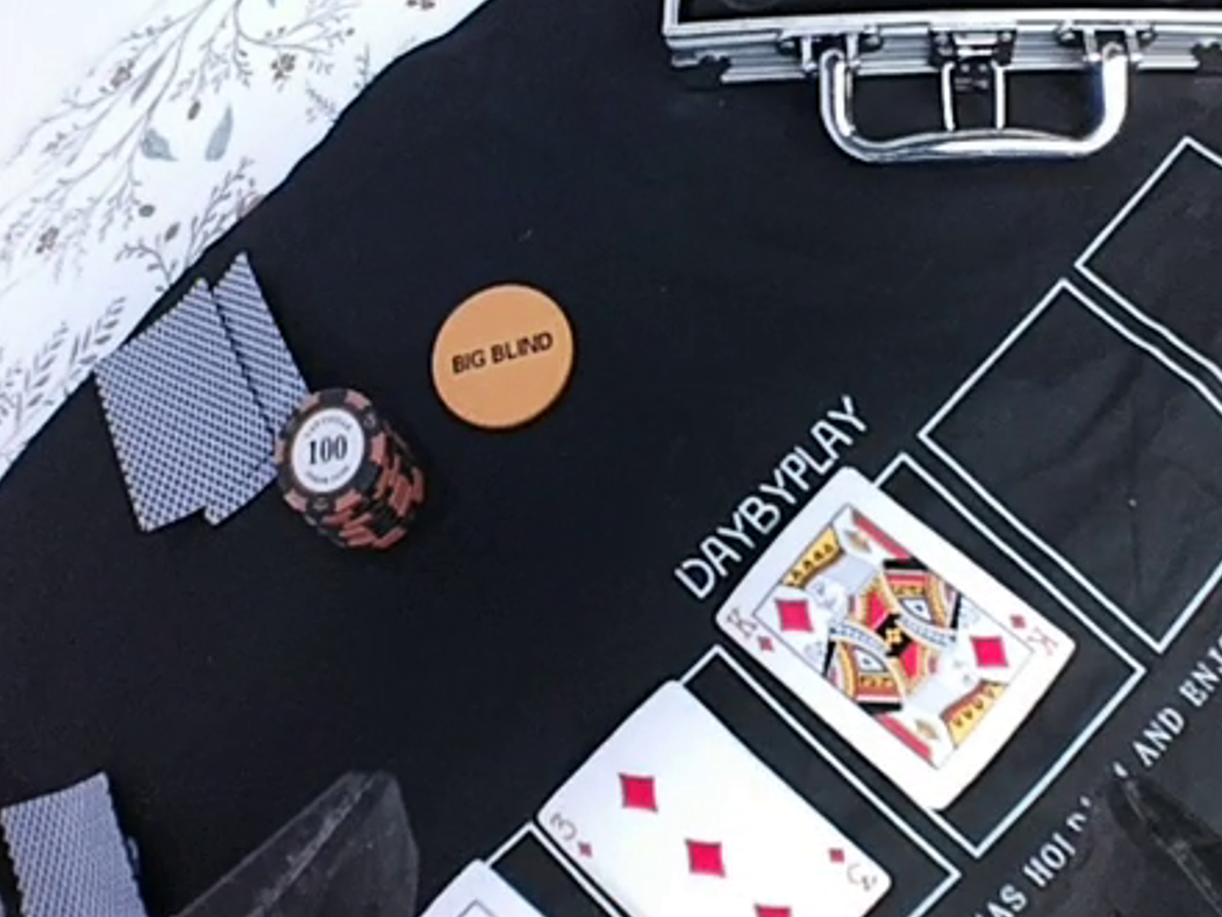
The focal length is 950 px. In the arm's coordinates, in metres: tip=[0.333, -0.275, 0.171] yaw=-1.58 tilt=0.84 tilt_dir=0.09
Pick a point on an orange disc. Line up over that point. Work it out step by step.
Orange disc: at (506, 348)
Spot straight below the gripper: (807, 763)
Offset right in the image ≈ -0.094 m
Offset up in the image ≈ 0.127 m
Image right, in the arm's axes = (cos(yaw), sin(yaw)) = (cos(-1.58), sin(-1.58)) = (-0.009, -1.000)
Image up, in the arm's axes = (-sin(yaw), cos(yaw)) = (1.000, -0.009)
Move = offset right × image right + offset up × image up = -0.094 × (-0.009, -1.000) + 0.127 × (1.000, -0.009) = (0.128, 0.093) m
New position = tip + move = (0.333, -0.275) + (0.128, 0.093) = (0.461, -0.182) m
Distance to move = √(0.128² + 0.093²) = 0.158 m
Lined up to begin with (within 0.02 m)? 0.158 ≥ 0.02, so no
